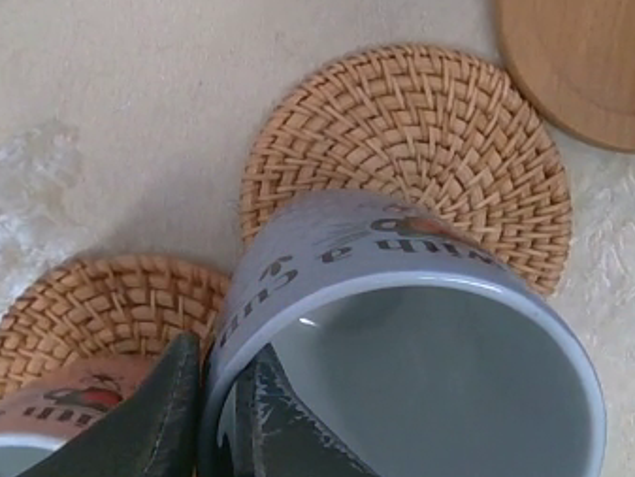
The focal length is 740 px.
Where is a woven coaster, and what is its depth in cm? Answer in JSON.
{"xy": [428, 125], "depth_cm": 21.5}
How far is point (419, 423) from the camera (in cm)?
16.4
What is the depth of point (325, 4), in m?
0.22
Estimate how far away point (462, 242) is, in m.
0.14
